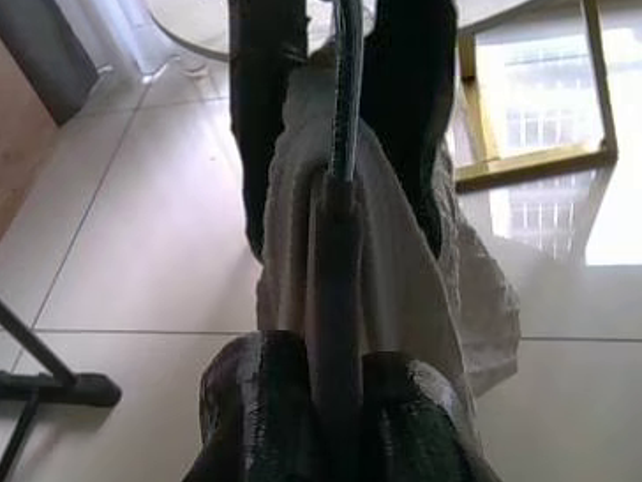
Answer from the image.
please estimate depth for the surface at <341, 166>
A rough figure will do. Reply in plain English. Somewhere near 0.09 m.
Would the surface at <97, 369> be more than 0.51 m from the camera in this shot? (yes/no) Yes.
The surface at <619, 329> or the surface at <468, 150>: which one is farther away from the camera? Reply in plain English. That would be the surface at <468, 150>.
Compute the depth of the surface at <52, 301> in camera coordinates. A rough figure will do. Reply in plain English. Estimated at 1.14 m.
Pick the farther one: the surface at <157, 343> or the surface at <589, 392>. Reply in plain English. Farther: the surface at <157, 343>
